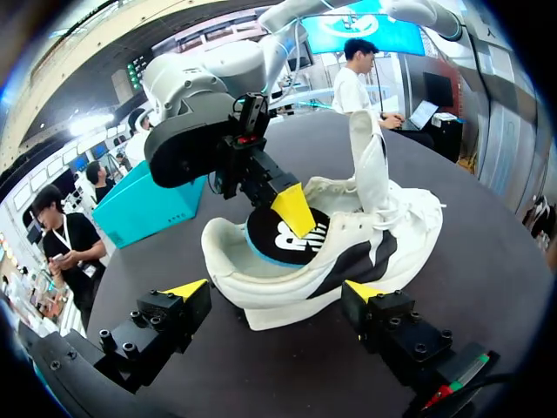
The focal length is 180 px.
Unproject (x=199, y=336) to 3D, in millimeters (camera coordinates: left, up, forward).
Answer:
(96, -153, 177)

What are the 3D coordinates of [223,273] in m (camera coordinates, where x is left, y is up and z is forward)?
(0.040, -0.045, 0.128)

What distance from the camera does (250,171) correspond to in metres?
0.161

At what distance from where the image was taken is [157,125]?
12.0 cm

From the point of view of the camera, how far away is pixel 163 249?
0.329 metres

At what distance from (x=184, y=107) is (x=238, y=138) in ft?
0.255

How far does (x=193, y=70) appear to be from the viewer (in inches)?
6.22

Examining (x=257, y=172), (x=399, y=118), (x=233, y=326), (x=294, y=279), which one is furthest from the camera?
(x=399, y=118)

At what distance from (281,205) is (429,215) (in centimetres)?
16.4

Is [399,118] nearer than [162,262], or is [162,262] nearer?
[162,262]

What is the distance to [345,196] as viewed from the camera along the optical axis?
165 mm

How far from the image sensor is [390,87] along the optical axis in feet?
5.001

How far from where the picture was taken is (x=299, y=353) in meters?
0.143

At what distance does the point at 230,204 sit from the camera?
0.387 metres

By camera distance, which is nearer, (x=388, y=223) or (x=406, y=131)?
(x=388, y=223)

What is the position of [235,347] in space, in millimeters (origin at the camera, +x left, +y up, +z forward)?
(46, -149, 161)

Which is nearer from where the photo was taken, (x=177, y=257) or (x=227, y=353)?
(x=227, y=353)

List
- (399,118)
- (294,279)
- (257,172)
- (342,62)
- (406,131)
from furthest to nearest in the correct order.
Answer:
(342,62)
(399,118)
(406,131)
(257,172)
(294,279)

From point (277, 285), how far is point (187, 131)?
0.135 metres

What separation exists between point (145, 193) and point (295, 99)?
79.29 inches

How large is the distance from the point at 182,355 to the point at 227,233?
0.581 ft

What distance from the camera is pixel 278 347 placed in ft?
0.504

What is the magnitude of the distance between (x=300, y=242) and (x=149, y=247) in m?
0.383
